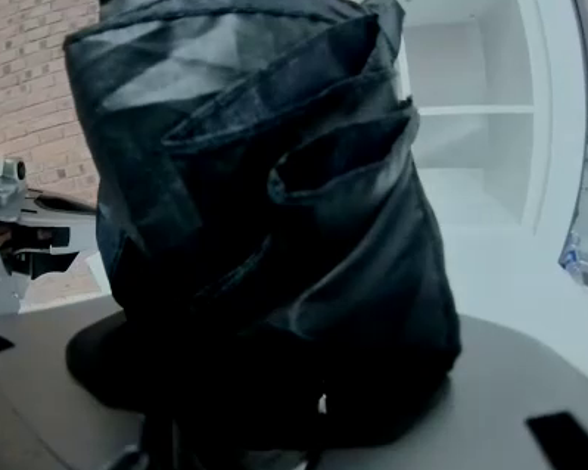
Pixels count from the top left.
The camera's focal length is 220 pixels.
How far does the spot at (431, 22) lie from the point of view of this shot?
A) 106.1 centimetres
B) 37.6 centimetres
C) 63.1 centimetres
B) 37.6 centimetres
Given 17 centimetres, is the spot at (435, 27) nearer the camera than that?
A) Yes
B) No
B) No
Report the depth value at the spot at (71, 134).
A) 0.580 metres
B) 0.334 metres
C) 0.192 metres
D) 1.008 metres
A) 0.580 metres
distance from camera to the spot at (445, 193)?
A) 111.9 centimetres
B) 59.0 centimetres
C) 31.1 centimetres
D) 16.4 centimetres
B) 59.0 centimetres
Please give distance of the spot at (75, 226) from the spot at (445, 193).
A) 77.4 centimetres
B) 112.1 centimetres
A) 77.4 centimetres
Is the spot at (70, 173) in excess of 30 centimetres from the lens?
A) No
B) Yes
B) Yes
